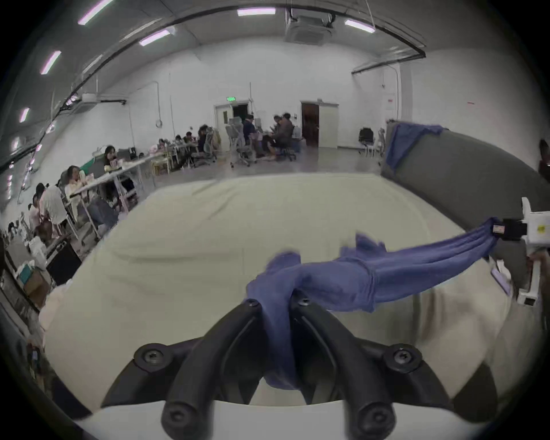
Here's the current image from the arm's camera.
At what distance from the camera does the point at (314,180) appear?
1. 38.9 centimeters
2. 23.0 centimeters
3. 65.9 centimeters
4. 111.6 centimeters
4.
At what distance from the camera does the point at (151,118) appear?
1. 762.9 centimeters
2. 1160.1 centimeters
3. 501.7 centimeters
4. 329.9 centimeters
3.
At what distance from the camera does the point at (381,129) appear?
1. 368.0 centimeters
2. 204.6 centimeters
1.
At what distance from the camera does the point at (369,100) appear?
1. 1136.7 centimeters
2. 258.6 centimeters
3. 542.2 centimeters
3.
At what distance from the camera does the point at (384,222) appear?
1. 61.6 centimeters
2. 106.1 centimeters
1.
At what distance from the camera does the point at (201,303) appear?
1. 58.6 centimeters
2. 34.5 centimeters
2.
